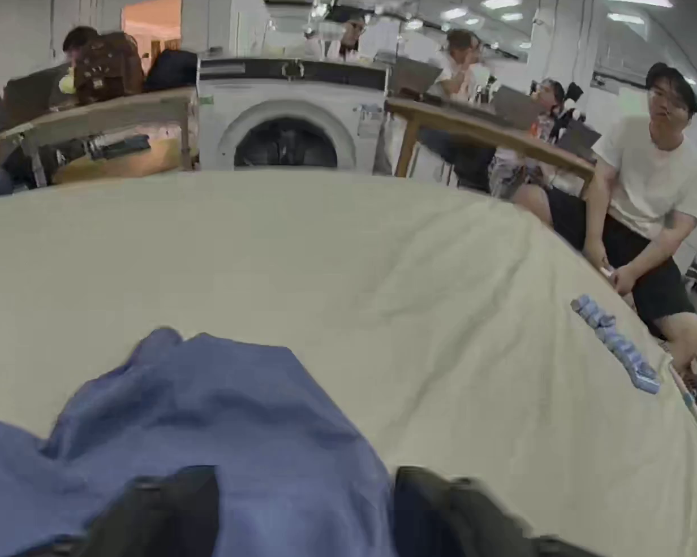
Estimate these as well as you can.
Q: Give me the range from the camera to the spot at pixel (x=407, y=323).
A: ~30.1 cm
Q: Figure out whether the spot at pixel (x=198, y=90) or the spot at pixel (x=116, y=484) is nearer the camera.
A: the spot at pixel (x=116, y=484)
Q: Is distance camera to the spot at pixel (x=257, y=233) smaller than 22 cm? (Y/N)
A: N
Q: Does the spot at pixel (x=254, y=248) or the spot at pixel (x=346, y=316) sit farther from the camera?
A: the spot at pixel (x=254, y=248)
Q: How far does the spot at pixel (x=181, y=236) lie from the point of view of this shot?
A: ~37.9 cm
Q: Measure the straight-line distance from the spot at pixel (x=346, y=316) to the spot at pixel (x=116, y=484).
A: ~22.8 cm
